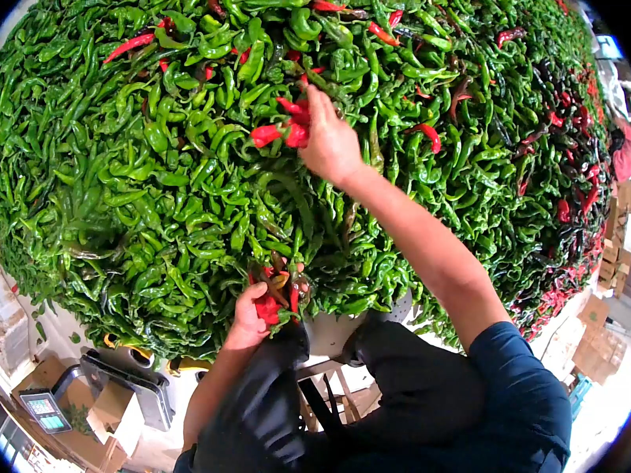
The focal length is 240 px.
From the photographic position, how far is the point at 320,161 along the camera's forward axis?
334mm

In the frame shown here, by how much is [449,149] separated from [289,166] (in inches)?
14.59

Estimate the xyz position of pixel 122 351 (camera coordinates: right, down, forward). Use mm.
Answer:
(-553, 334, 472)

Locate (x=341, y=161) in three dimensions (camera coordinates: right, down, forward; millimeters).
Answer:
(37, -106, 330)

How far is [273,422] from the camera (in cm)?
21.2

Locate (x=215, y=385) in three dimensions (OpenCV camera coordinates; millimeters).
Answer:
(-161, 245, 317)

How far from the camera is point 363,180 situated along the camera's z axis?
33.2cm

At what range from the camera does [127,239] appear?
1.245 feet

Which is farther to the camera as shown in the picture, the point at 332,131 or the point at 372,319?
the point at 372,319

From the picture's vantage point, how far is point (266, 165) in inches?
18.53

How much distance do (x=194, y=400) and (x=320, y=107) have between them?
0.515 meters

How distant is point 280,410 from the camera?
243 mm

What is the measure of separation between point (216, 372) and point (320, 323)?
0.322 m

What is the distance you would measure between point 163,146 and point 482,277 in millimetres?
521

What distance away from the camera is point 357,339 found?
0.569 metres

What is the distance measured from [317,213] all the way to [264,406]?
14.16 inches

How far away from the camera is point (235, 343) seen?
379 mm

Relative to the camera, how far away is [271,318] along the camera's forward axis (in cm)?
37.4

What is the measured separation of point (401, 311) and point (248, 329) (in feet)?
1.306
